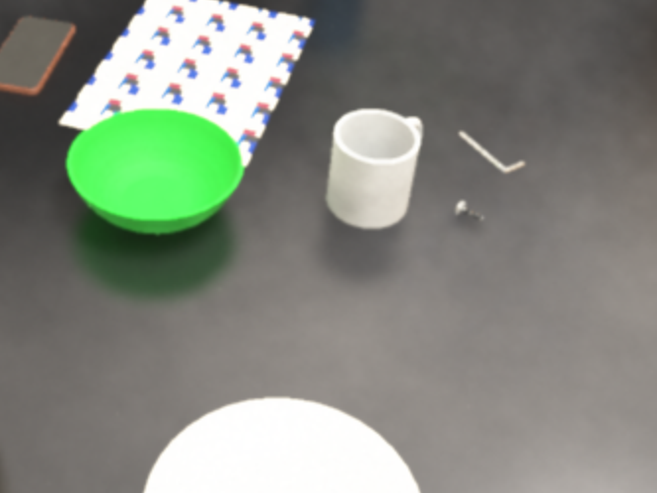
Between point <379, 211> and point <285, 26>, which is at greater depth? point <285, 26>
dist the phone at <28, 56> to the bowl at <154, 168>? approx. 246 mm
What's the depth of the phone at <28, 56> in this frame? approx. 1229 mm
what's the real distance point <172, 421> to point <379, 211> approx. 306 mm
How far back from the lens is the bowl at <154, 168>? approx. 1113 mm
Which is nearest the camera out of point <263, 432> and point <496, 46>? point <263, 432>
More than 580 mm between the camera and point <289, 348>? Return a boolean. true
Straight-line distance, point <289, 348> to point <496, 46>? approx. 560 mm
